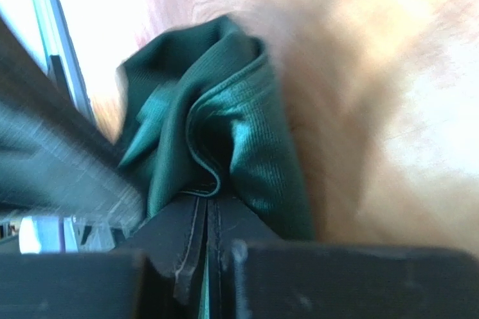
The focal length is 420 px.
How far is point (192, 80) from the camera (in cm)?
10.9
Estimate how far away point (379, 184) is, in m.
0.10
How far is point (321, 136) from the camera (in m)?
0.12
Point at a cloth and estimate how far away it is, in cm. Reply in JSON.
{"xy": [205, 140], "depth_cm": 11.0}
